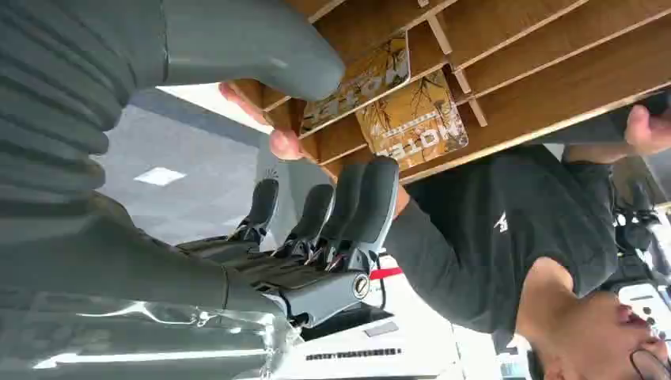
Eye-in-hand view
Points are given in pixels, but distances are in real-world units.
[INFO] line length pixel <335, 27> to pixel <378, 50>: 2.9 cm.
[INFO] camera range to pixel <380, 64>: 14.6 cm.
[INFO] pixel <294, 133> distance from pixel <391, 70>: 8.3 cm.
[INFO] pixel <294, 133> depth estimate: 20.7 cm.
